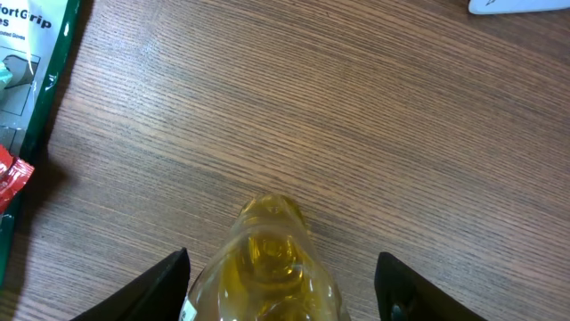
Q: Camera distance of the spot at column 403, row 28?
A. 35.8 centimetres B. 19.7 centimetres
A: B
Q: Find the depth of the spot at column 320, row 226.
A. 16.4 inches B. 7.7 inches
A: B
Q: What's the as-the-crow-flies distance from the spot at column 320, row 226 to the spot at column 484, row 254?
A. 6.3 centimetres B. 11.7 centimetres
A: B
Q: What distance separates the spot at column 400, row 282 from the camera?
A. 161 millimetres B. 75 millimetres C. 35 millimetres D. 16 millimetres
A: B
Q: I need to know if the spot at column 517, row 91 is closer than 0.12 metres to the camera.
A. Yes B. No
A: B
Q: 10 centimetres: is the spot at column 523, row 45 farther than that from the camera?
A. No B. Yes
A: B
